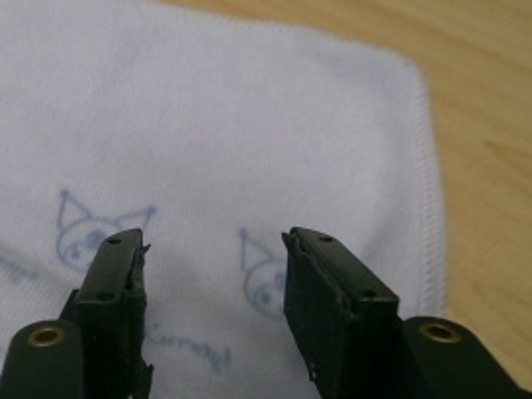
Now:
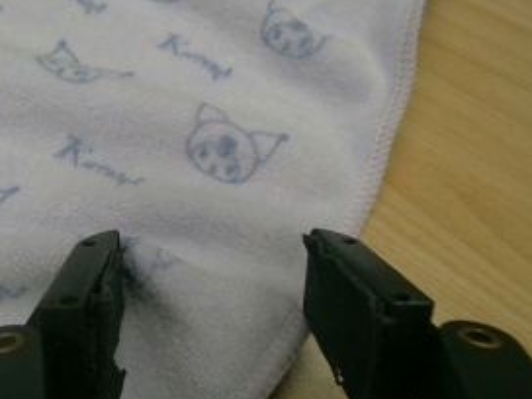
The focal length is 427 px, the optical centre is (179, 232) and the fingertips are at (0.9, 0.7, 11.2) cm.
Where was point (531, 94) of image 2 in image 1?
[468, 116]
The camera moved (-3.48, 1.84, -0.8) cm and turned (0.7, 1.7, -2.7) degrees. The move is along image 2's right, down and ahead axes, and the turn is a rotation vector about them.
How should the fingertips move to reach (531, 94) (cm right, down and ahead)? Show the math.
Match in image 1: (468, 116)
Lens distortion: small
Corrected for the turn = (468, 116) rotated by (-0.7, -1.7, 2.7) degrees = (454, 137)
Shift in x = 454 − 531 = -77 px
Pixels from centre = 454 − 179 = 275 px
Depth = (focal length × move right − pixels from centre × move ahead) / shift = (427 × (-3.48) − 275 × (-0.8)) / (-77) = (-1485.96 − (-220)) / (-77) = -1265.96 / (-77) = 16.4 cm
Right of the camera ≈ 13.7 cm
Down from the camera ≈ -5.4 cm
From the fingertips = (right, down, depth) − fingertips = (13.7, -5.4, 16.4) − (0.9, 0.7, 11.2) = (12.8, -6.1, 5.2) cm
Would the fingertips close on that exact spot? no
